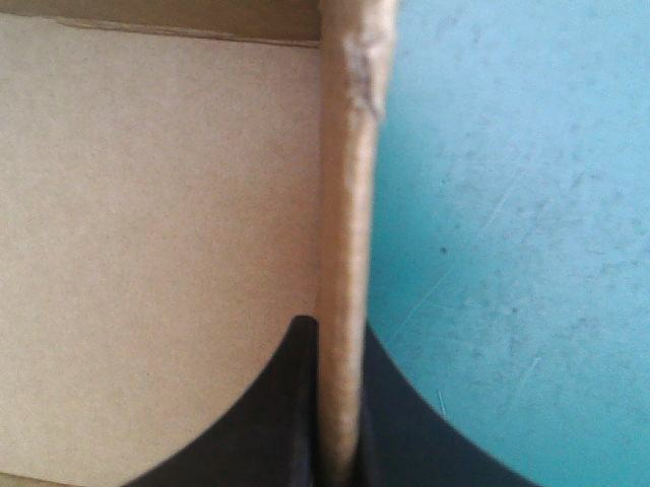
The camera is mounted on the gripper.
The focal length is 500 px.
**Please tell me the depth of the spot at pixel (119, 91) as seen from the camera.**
Around 169 mm.

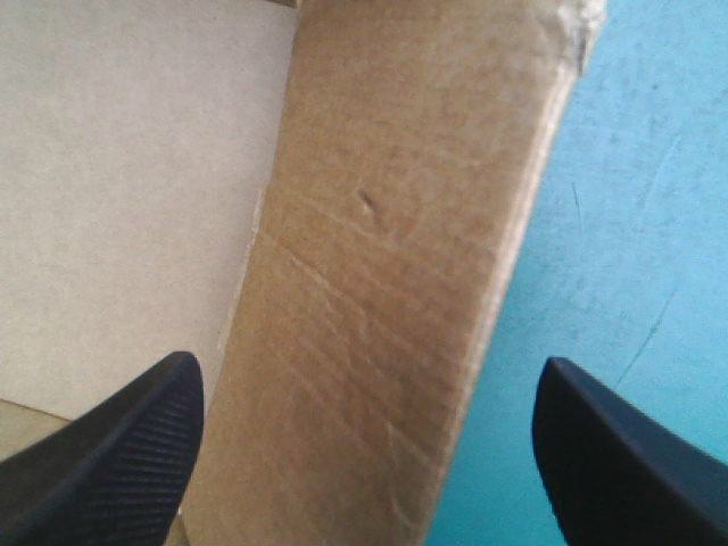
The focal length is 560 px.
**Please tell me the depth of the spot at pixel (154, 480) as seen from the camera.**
Around 98 mm.

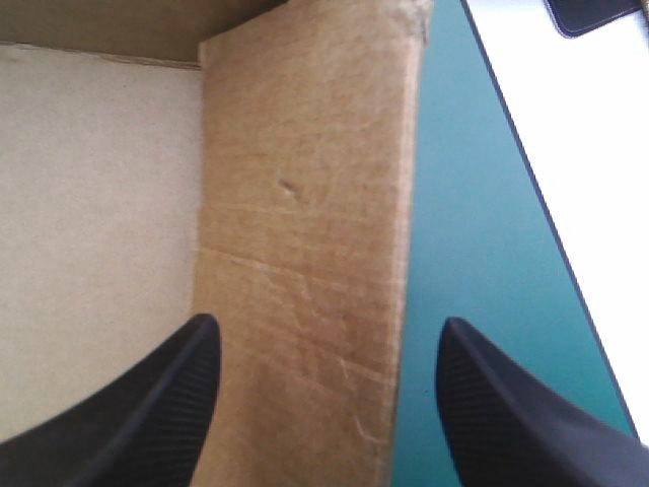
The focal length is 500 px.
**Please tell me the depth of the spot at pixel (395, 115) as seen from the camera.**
Around 116 mm.

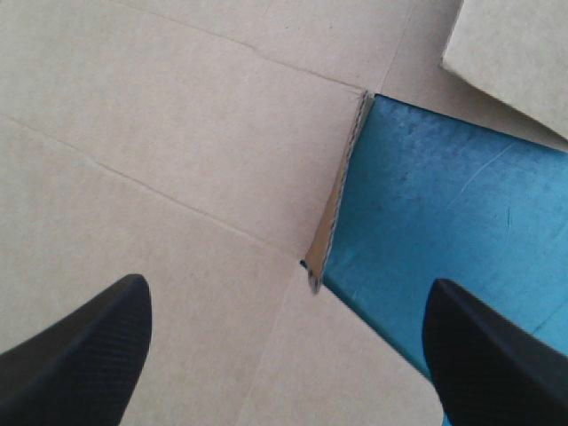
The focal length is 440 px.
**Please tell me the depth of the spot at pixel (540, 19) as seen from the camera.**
Around 217 mm.

